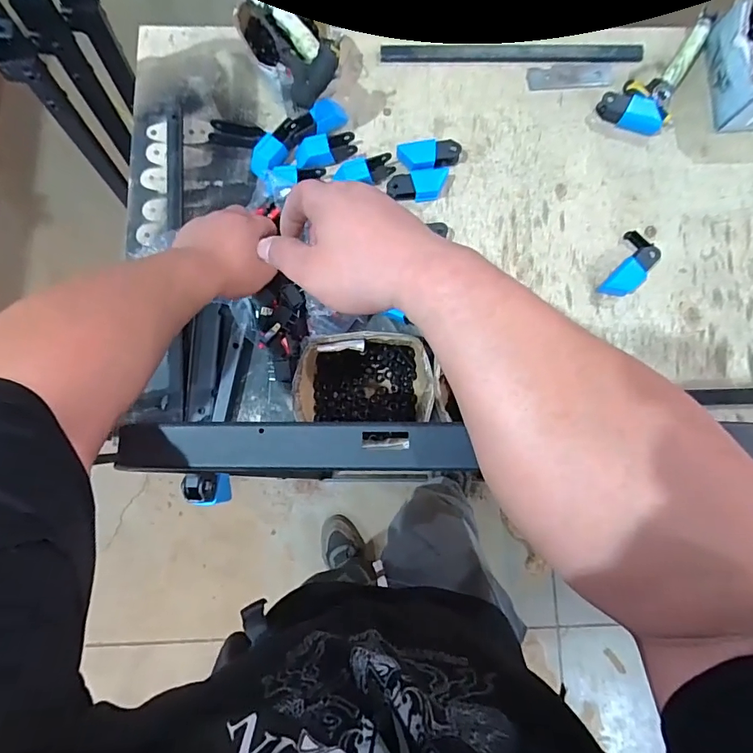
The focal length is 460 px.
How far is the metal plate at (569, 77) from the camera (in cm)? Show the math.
Opposite edges: (526, 78), (613, 74)
Actual span ≈ 13.0 cm
Span in pixels = √((613 - 526)² + (78 - 74)²) = 87 px
Distance = focal length × actual span / span in pixels = 460 × 13.0 / 87 = 68.7 cm
